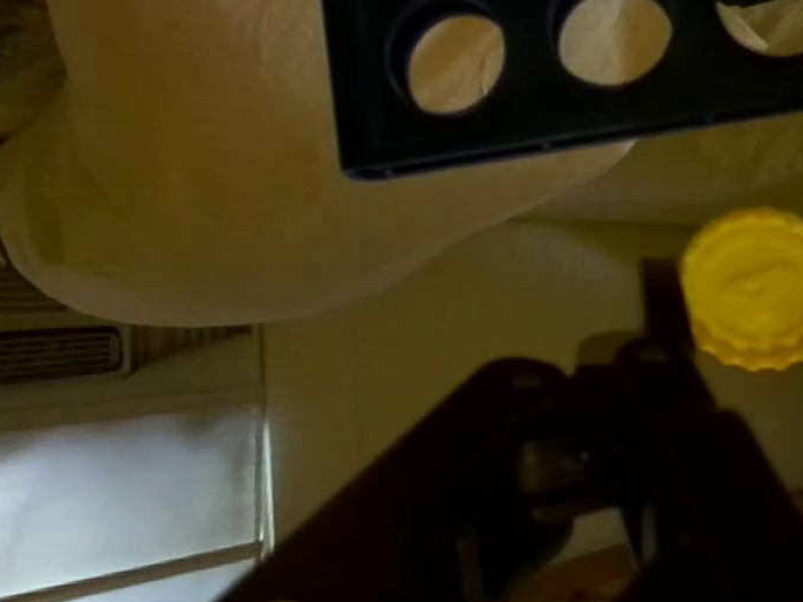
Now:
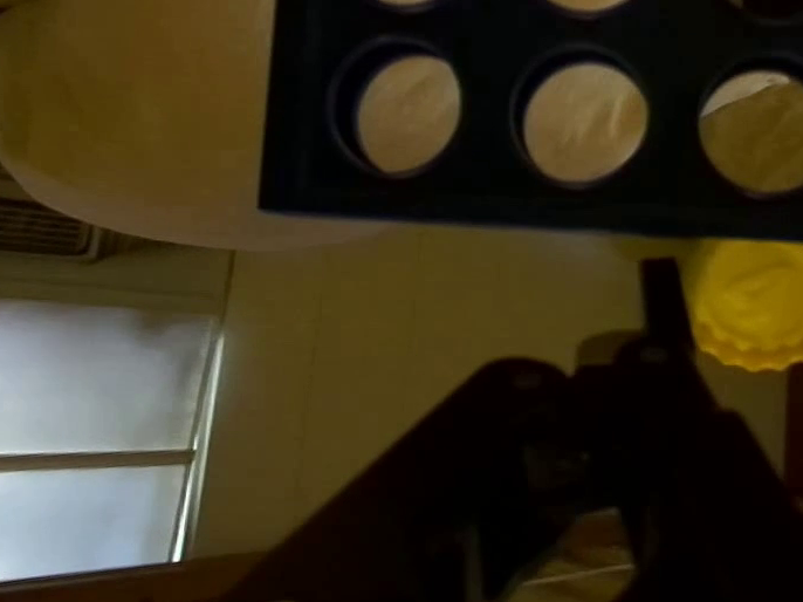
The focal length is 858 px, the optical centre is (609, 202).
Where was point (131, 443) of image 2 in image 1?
[197, 546]
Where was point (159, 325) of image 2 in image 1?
[206, 422]
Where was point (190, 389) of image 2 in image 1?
[246, 482]
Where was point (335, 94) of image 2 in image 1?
[389, 53]
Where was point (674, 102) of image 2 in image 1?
[691, 1]
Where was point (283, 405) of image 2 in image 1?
[339, 480]
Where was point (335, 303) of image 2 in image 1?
[369, 370]
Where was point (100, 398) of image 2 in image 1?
[159, 507]
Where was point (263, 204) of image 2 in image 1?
[345, 164]
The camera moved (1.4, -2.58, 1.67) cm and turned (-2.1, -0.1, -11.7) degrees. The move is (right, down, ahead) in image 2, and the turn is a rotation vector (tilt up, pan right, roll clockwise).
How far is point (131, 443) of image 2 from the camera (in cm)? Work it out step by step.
Same point in image 1: (197, 546)
Lens distortion: small
Corrected for the turn = (197, 546) rotated by (2.1, 0.1, 11.7) degrees = (147, 421)
Shift in y = 421 - 443 = -22 px
Pixels from centre = 421 - 202 = 219 px
Depth = (focal length * move down - pixels from centre * move ahead) / shift = (858 * (-2.58) - 219 * 1.67) / (-22) = (-2213.64 - 365.73) / (-22) = -2579.37 / (-22) = 117.2 cm
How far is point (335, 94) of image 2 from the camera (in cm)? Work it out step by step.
Same point in image 1: (389, 53)
Lens distortion: small
Corrected for the turn = (389, 53) rotated by (2.1, 0.1, 11.7) degrees = (427, -21)
Shift in y = -21 - 94 = -115 px
Pixels from centre = -21 - 202 = -223 px
Depth = (focal length * move down - pixels from centre * move ahead) / shift = (858 * (-2.58) - (-223) * 1.67) / (-115) = (-2213.64 - (-372.41)) / (-115) = -1841.23 / (-115) = 16.0 cm
